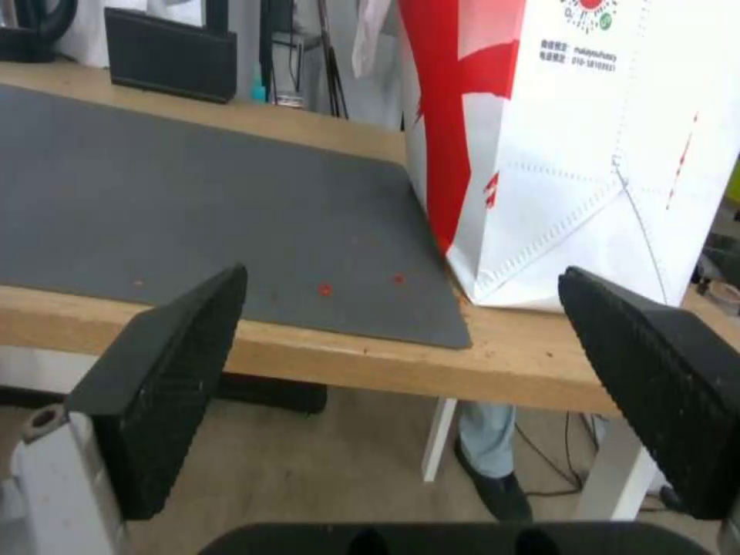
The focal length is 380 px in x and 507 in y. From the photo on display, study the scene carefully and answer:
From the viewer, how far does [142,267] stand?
10.57 inches

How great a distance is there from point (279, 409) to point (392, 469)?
422mm

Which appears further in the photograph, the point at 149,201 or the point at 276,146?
the point at 276,146

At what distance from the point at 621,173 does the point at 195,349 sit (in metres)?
0.317

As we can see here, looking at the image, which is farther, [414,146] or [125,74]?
[125,74]

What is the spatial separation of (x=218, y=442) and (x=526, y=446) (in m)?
1.088

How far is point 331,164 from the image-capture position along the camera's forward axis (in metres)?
0.557

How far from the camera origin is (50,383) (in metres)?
1.089

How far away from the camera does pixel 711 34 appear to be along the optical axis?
0.265 m

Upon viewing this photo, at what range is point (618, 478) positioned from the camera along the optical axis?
0.415 meters

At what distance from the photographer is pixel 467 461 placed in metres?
1.250

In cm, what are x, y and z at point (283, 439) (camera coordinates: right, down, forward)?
(-29.1, 40.1, 123.9)

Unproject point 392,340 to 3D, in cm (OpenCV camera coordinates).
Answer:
(1.5, 3.2, 26.0)

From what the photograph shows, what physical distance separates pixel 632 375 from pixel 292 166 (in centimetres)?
47.7

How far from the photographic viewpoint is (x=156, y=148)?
46.1 centimetres

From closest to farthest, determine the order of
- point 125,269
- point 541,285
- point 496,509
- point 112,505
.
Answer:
point 112,505 < point 125,269 < point 541,285 < point 496,509

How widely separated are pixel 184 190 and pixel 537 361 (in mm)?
349

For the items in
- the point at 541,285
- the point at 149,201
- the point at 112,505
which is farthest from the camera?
the point at 149,201

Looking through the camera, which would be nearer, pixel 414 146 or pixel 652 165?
pixel 652 165

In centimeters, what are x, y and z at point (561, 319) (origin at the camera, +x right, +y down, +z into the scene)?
(16.3, 2.7, 32.1)

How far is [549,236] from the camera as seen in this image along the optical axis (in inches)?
11.85

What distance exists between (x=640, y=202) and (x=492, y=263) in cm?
12.0

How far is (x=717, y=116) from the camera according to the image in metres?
0.280
